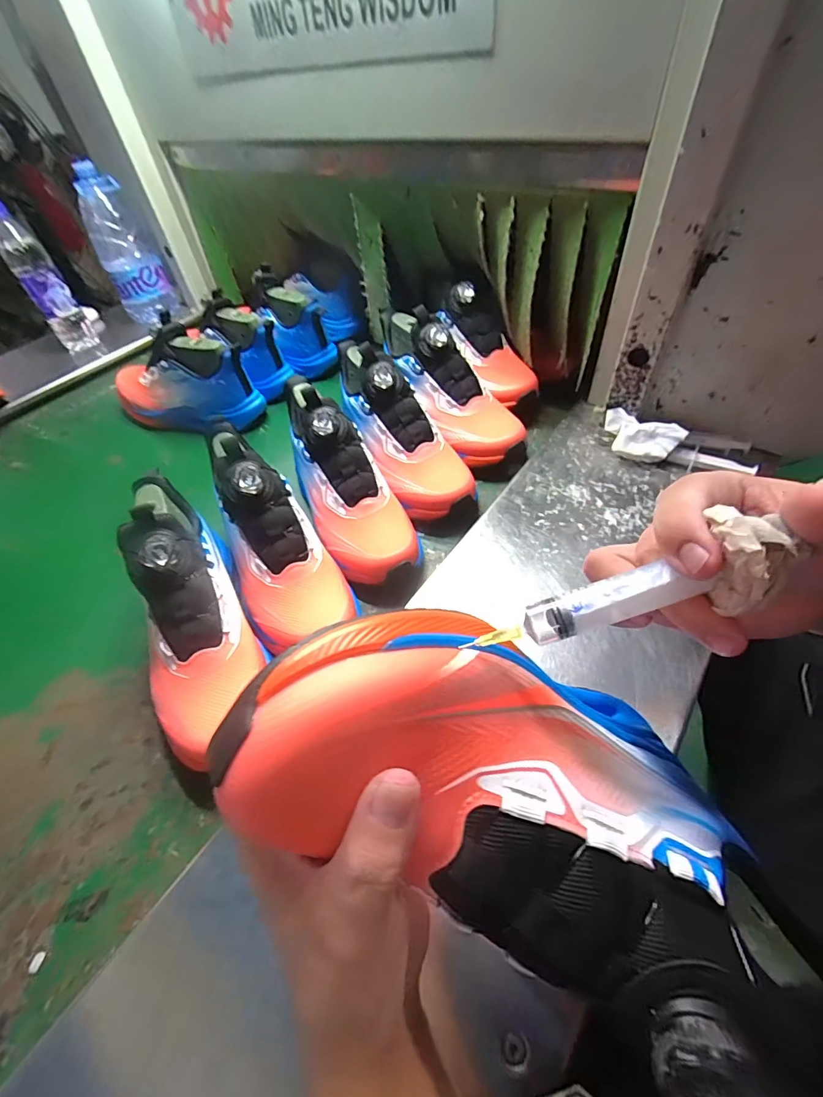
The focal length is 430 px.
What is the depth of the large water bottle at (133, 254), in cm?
85.1
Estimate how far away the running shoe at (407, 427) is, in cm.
51.6
